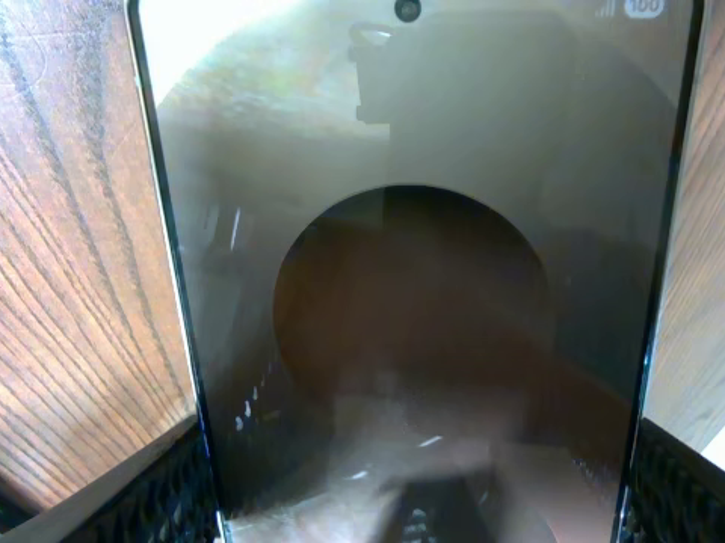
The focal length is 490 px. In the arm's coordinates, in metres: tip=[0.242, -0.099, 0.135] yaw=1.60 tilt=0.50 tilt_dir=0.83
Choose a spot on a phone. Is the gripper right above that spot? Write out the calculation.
Phone: at (417, 148)
Spot straight below the gripper: (424, 446)
Offset right in the picture: about 0.007 m
Offset up in the picture: about 0.050 m
Picture right, in the arm's axes = (cos(yaw), sin(yaw)) = (cos(1.60), sin(1.60)) = (-0.029, 1.000)
Picture up, in the arm's axes = (-sin(yaw), cos(yaw)) = (-1.000, -0.029)
Move = offset right * picture right + offset up * picture up = 0.007 * (-0.029, 1.000) + 0.050 * (-1.000, -0.029) = (-0.050, 0.006) m
Target = tip + move = (0.242, -0.099) + (-0.050, 0.006) = (0.192, -0.093) m
Distance to move = sqrt((-0.050)^2 + 0.006^2) = 0.050 m
Lined up (within 0.02 m)? 0.050 >= 0.02, so no
